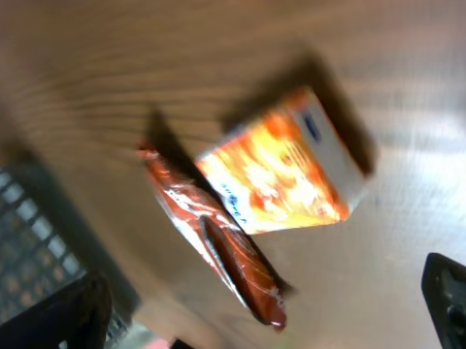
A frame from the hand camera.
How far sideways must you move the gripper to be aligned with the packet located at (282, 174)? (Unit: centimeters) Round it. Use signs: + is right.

1

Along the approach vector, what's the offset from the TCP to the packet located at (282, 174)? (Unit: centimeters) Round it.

4

